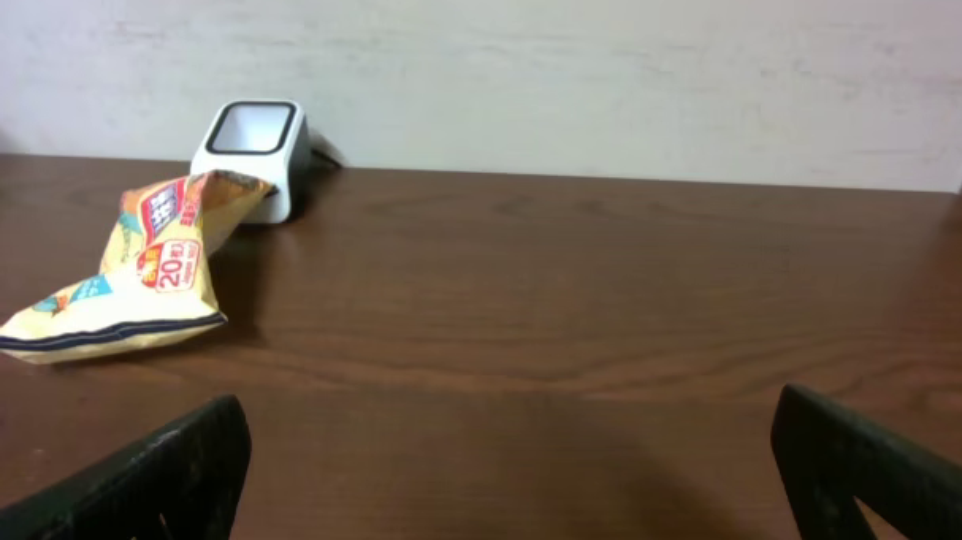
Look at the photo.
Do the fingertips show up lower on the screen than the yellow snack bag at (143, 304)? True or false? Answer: True.
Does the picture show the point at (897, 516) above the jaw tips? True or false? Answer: False.
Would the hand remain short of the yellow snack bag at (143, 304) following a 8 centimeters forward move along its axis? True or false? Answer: True.
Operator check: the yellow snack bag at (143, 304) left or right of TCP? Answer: Left.
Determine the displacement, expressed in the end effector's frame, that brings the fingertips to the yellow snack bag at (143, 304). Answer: Left by 21.4 centimeters, then down by 8.2 centimeters, then forward by 18.8 centimeters.
